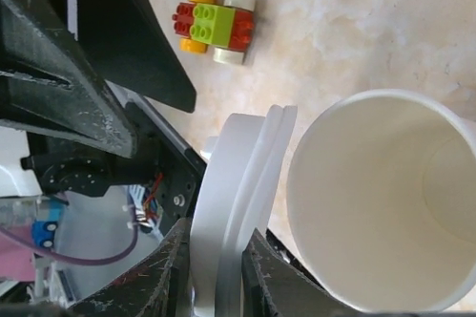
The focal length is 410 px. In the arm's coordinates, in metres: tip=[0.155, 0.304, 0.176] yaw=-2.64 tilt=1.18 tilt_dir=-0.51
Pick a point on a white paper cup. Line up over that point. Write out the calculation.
White paper cup: pixel (416, 198)
Going straight down, the gripper lands at: (376, 212)
Offset right in the picture ≈ -0.005 m, ignoring height (the point only appears right of the landing spot because of the viewpoint)
Offset up in the picture ≈ 0.006 m
Picture right, in the arm's axes = (cos(yaw), sin(yaw)) = (cos(-2.64), sin(-2.64)) = (-0.877, -0.481)
Picture up, in the arm's axes = (-sin(yaw), cos(yaw)) = (0.481, -0.877)
Move = offset right × picture right + offset up × picture up = -0.005 × (-0.877, -0.481) + 0.006 × (0.481, -0.877) = (0.007, -0.003) m
New position = tip + move = (0.155, 0.304) + (0.007, -0.003) = (0.162, 0.301) m
Length of the move = √(0.007² + (-0.003)²) = 0.008 m
Lined up before the move (within 0.02 m)? 0.008 < 0.02, so yes
